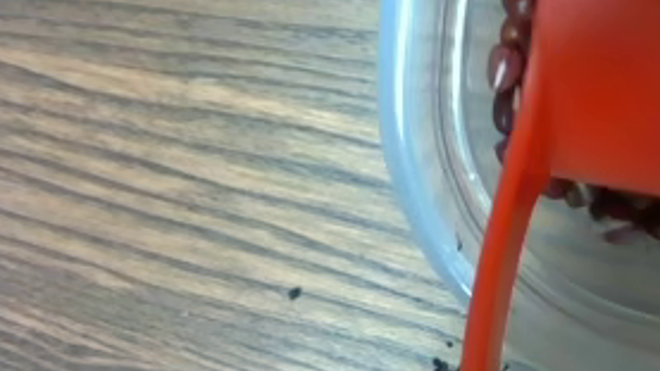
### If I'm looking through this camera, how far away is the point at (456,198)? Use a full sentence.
Along the camera's viewing axis, the point at (456,198) is 16.2 centimeters out.

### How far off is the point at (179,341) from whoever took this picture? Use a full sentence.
The point at (179,341) appears at a camera distance of 20.3 centimeters.

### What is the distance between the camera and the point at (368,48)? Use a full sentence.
From the lens, the point at (368,48) is about 16.9 centimeters away.

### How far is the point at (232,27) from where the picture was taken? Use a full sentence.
Measured from the camera, the point at (232,27) is 18.1 centimeters away.

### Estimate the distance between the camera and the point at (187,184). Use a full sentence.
The estimated depth of the point at (187,184) from the camera is 19.3 centimeters.

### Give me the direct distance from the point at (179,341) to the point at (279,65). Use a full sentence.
As the crow flies, the point at (179,341) to the point at (279,65) is 7.4 centimeters.

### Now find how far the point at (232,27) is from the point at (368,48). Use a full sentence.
A string stretched from the point at (368,48) to the point at (232,27) would measure 3.2 centimeters.

